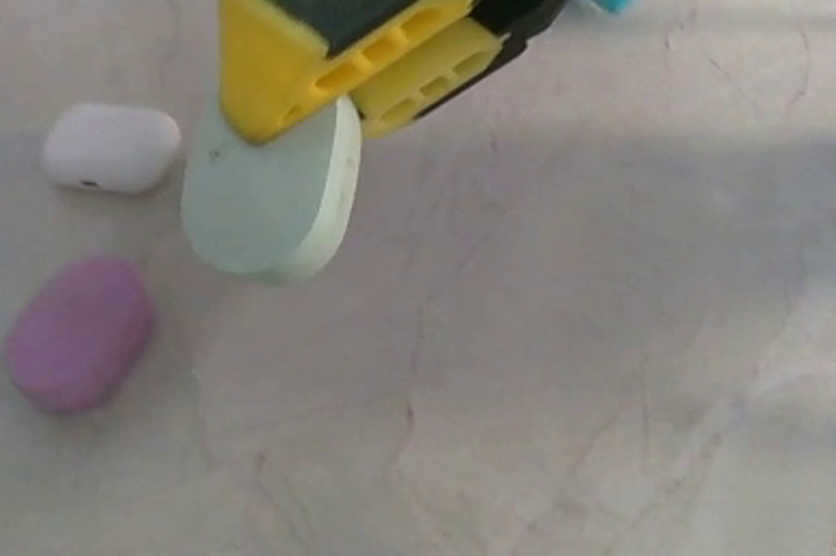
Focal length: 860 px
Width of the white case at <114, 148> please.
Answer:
6.0cm
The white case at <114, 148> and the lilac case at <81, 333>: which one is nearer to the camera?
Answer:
The lilac case
